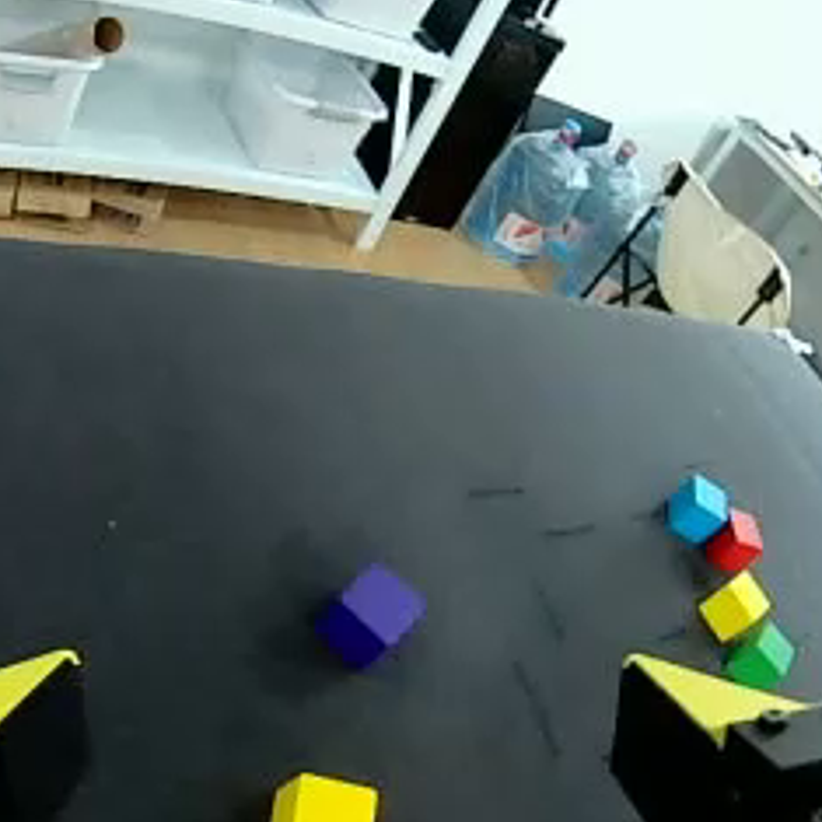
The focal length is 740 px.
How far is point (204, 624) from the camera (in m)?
0.29
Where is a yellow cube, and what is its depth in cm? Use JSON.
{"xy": [327, 816], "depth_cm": 22.7}
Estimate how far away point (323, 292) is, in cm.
48.2
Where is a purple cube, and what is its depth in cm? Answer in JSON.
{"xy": [379, 606], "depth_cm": 30.0}
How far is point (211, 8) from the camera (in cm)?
128.8
